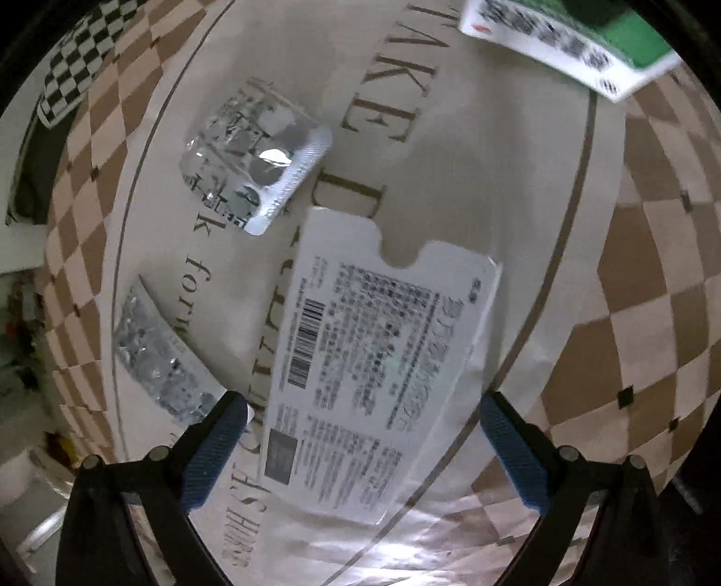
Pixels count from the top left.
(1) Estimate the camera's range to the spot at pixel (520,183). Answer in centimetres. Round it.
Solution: 7cm.
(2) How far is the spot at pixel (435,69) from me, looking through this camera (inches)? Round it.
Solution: 3in.
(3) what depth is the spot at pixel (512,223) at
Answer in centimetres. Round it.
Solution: 8cm.
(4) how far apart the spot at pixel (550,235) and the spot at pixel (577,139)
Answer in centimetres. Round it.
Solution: 4cm.
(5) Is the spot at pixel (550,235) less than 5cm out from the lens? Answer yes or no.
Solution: No.
